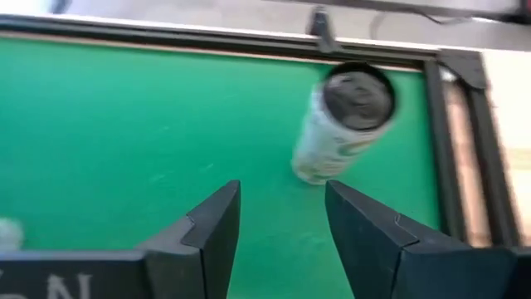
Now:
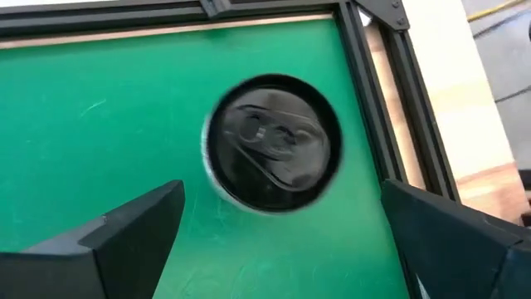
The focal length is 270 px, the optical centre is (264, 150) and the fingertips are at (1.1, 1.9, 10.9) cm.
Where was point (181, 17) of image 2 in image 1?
[301, 51]
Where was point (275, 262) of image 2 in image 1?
[327, 240]
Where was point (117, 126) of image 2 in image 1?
[237, 113]
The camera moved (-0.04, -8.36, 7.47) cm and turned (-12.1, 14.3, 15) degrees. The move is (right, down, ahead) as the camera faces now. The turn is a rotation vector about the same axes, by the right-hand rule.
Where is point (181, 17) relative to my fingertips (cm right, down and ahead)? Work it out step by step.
In image 1: (301, 51)
Lens distortion: small
With the camera's turn undone = (301, 51) rotated by (12.1, -14.3, -15) degrees = (196, -19)
Parallax in y = -19 − 17 = -36 px
Pixels from centre = -19 − 150 = -169 px
Depth = (focal length × move down − pixels from centre × move ahead) / parallax = (270 × (-8.36) − (-169) × 7.47) / (-36) = (-2257.2 − (-1262.43)) / (-36) = -994.77 / (-36) = 27.6 cm
Right of the camera = (x − centre x) × depth / focal length = (181 − 264) × 27.6 / 270 = -8.5 cm
Down from the camera = (y − centre y) × depth / focal length = (17 − 150) × 27.6 / 270 = -13.6 cm
From the fingertips = (right, down, depth) − fingertips = (-8.5, -13.6, 27.6) − (1.1, 1.9, 10.9) = (-9.6, -15.5, 16.7) cm
Would the fingertips close on that exact spot? no
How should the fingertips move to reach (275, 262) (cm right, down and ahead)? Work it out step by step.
In image 1: (327, 240)
Lens distortion: small
With the camera's turn undone = (327, 240) rotated by (12.1, -14.3, -15) degrees = (270, 169)
Parallax in y = 169 − 262 = -93 px
Pixels from centre = 169 − 150 = 19 px
Depth = (focal length × move down − pixels from centre × move ahead) / parallax = (270 × (-8.36) − 19 × 7.47) / (-93) = (-2257.2 − 141.93) / (-93) = -2399.13 / (-93) = 25.8 cm
Right of the camera = (x − centre x) × depth / focal length = (275 − 264) × 25.8 / 270 = 1.1 cm
Down from the camera = (y − centre y) × depth / focal length = (262 − 150) × 25.8 / 270 = 10.7 cm
From the fingertips = (right, down, depth) − fingertips = (1.1, 10.7, 25.8) − (1.1, 1.9, 10.9) = (0.0, 8.8, 14.9) cm
Would the fingertips close on that exact spot? no
